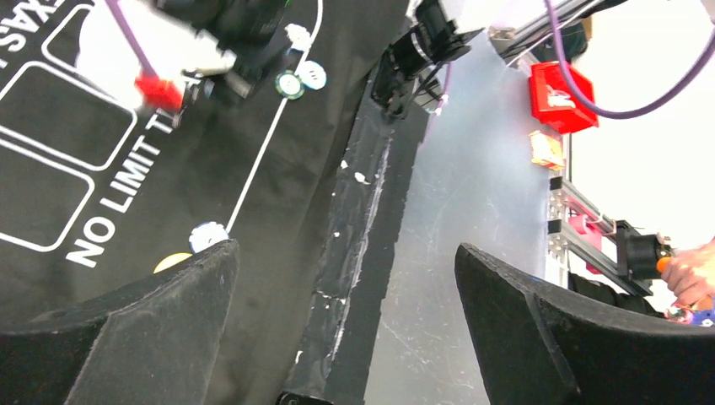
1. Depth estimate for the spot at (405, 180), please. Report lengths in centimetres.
It's about 55.5 centimetres away.
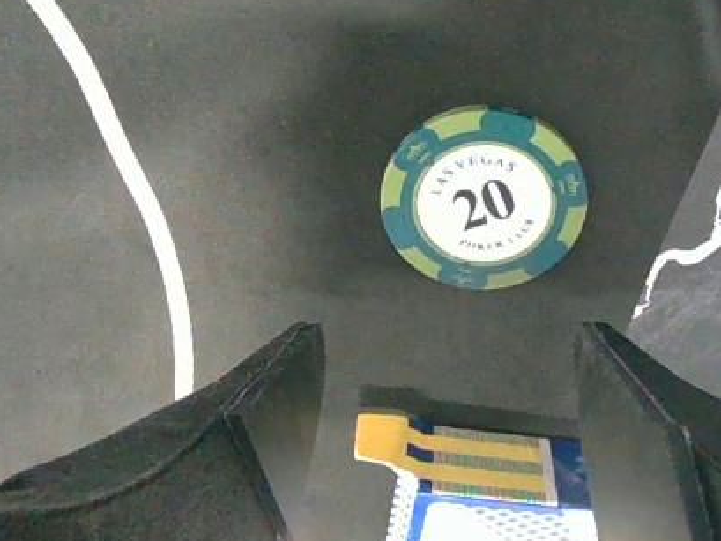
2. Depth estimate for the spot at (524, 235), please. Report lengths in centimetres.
It's about 15.0 centimetres away.
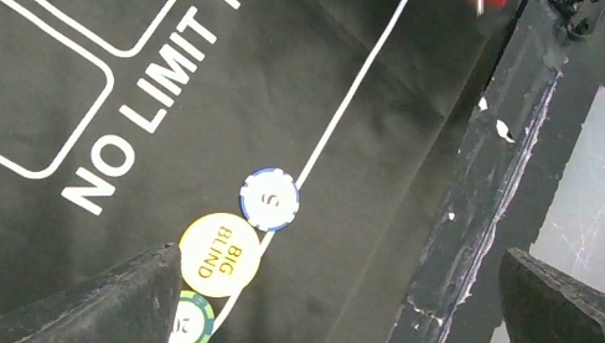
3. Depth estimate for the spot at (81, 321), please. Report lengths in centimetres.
It's about 9.7 centimetres away.
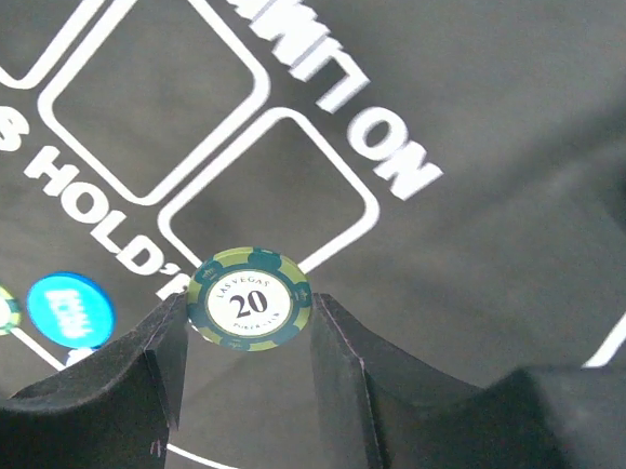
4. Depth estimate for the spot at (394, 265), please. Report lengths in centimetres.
It's about 24.5 centimetres away.
